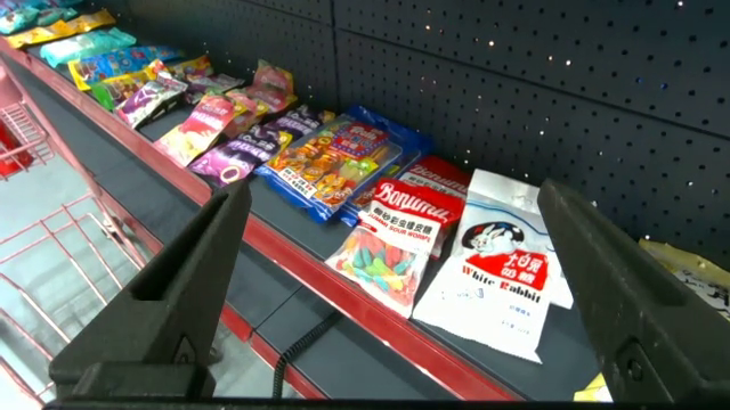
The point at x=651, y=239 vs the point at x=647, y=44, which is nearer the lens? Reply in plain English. Should be the point at x=647, y=44.
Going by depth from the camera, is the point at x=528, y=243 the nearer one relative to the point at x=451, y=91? Yes
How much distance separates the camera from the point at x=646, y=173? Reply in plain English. 18.4 inches from the camera.
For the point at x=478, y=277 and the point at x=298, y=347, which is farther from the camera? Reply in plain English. Probably the point at x=298, y=347.
